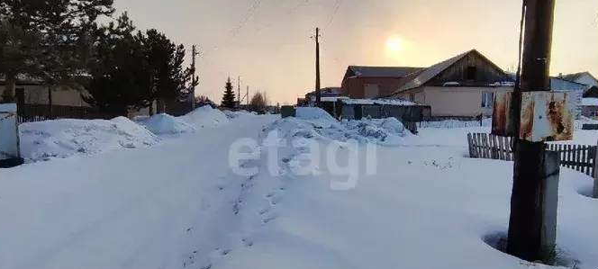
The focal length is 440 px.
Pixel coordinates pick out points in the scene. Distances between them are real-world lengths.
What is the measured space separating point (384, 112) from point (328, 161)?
87.5 ft

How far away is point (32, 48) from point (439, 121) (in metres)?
31.5

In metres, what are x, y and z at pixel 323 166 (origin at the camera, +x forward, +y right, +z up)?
(10.04, 0.57, -0.76)

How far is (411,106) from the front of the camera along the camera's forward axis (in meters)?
38.3

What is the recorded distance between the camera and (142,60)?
28956 mm

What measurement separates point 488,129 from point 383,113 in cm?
829

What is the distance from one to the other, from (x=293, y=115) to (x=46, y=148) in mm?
26055

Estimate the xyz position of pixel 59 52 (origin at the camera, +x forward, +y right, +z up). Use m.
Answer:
(19.83, -10.64, 3.62)

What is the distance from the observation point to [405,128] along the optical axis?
26.9 m

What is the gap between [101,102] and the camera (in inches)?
1070

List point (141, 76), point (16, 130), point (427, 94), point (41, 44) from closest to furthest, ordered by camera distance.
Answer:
point (16, 130), point (41, 44), point (141, 76), point (427, 94)

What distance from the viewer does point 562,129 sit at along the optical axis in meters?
4.15

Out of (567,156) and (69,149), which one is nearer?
(567,156)

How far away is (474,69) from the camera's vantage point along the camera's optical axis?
43.8 metres

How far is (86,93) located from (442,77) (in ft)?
104

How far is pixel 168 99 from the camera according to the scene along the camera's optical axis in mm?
35599

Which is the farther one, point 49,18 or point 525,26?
point 49,18

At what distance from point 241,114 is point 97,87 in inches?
1621

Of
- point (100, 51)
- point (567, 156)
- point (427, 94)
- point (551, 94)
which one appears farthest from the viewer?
point (427, 94)

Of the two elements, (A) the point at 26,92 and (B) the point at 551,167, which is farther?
(A) the point at 26,92

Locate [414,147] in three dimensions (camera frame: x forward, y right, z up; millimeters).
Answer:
(17881, 4748, -532)

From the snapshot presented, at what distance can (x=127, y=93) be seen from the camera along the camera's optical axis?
27.0 m

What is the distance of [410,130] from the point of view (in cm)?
2788
